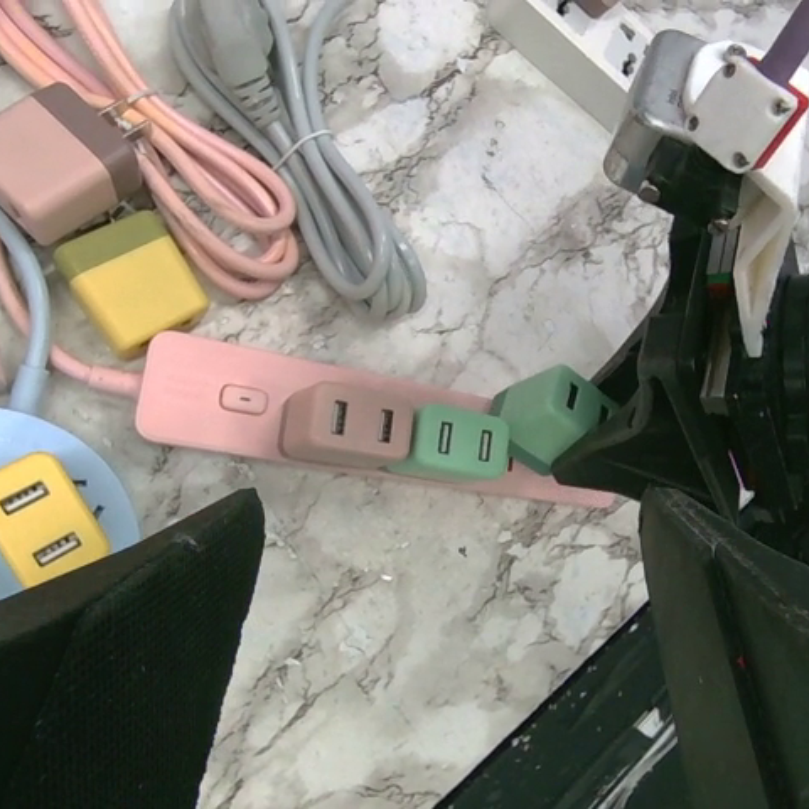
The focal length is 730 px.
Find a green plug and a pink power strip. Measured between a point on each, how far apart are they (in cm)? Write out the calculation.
Green plug: pixel (551, 405), depth: about 29.2 cm
Pink power strip: pixel (219, 386), depth: about 28.8 cm
Offset across the image: about 13.1 cm
Depth offset = 29.2 - 28.8 = 0.4 cm
Straight-line distance = sqrt(offset across the image^2 + depth offset^2) = sqrt(13.1^2 + 0.4^2) = 13.1 cm
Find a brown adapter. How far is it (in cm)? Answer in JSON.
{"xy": [51, 160], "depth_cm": 25.6}
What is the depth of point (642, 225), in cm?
44.6
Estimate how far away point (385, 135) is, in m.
0.37
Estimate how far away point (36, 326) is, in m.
0.27
